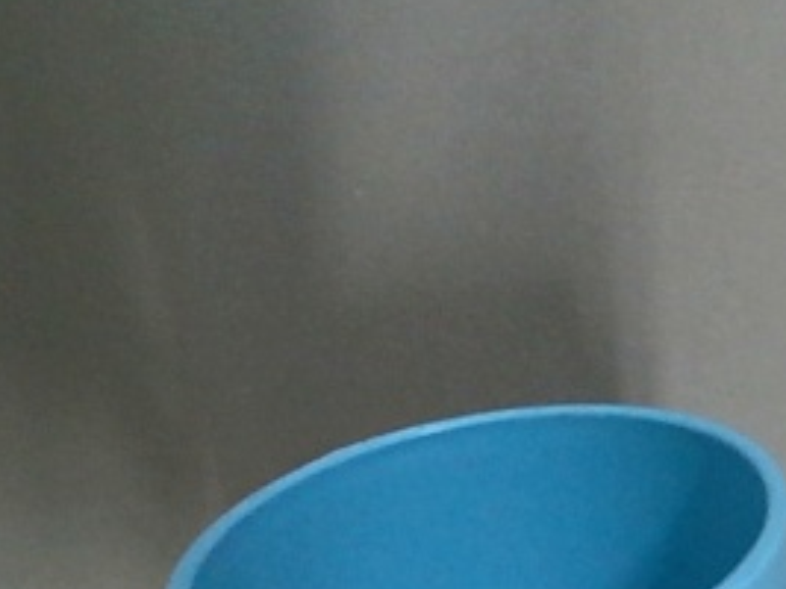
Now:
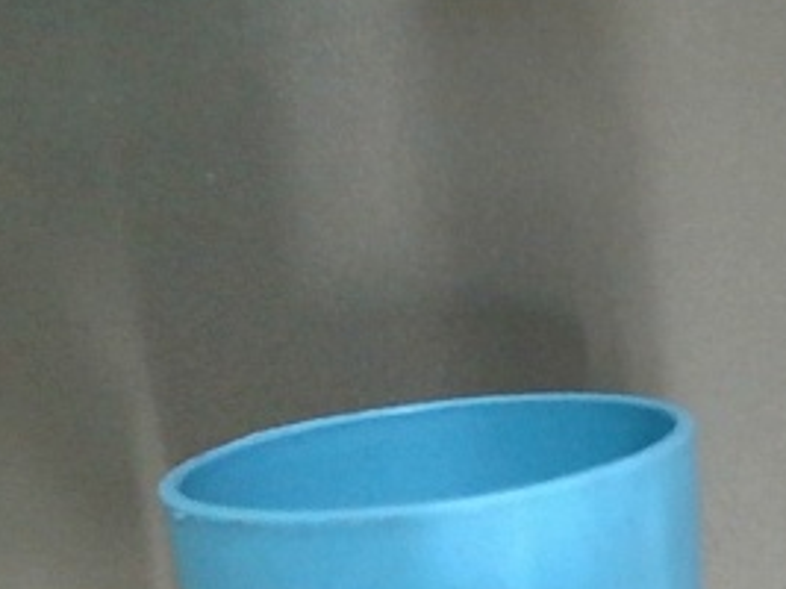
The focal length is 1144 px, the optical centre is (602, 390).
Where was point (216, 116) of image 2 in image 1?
[365, 137]
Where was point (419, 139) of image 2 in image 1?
[556, 171]
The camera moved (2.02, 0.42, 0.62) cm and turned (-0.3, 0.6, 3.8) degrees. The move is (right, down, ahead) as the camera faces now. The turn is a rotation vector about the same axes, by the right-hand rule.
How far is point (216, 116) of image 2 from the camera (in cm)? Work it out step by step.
Same point in image 1: (365, 137)
Lens distortion: small
Corrected for the turn = (365, 137) rotated by (0.3, -0.6, -3.8) degrees = (336, 147)
Parallax in x = 336 - 216 = 120 px
Pixels from centre = 336 - 602 = -266 px
Depth = (focal length · move right - pixels from centre · move ahead) / parallax = (1144 · 2.02 - (-266) · 0.62) / 120 = (2310.88 - (-164.92)) / 120 = 2475.8 / 120 = 20.6 cm
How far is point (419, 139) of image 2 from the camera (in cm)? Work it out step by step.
Same point in image 1: (556, 171)
Lens distortion: small
Corrected for the turn = (556, 171) rotated by (0.3, -0.6, -3.8) degrees = (529, 169)
Parallax in x = 529 - 419 = 110 px
Pixels from centre = 529 - 602 = -73 px
Depth = (focal length · move right - pixels from centre · move ahead) / parallax = (1144 · 2.02 - (-73) · 0.62) / 110 = (2310.88 - (-45.26)) / 110 = 2356.14 / 110 = 21.4 cm
